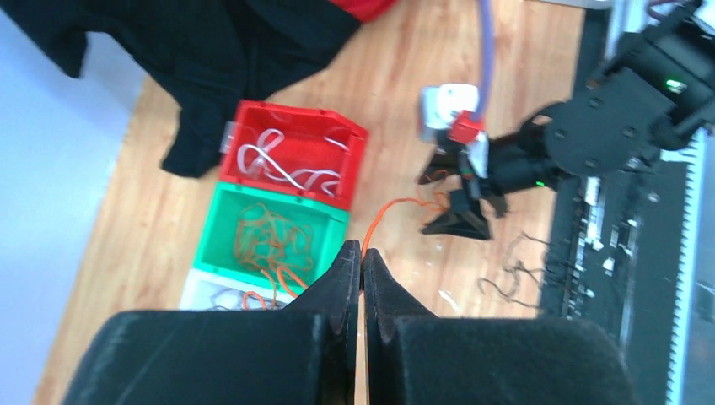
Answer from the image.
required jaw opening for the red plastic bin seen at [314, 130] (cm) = 12.0
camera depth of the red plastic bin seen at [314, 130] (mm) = 540
